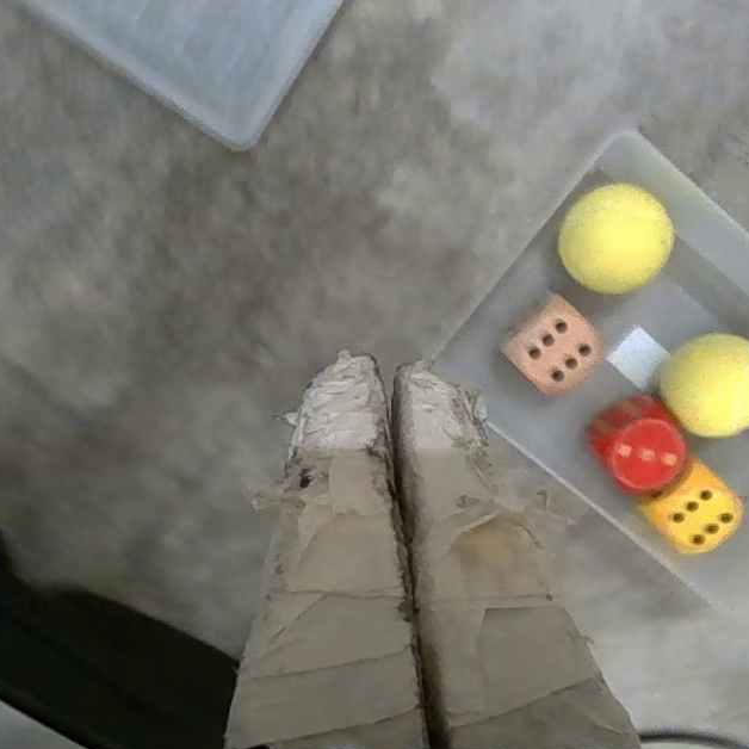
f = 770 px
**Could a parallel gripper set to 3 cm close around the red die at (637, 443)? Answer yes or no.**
No

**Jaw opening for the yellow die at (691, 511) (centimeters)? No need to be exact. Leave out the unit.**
5

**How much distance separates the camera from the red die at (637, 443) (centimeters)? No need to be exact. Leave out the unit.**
47

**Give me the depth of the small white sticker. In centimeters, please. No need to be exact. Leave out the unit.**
51

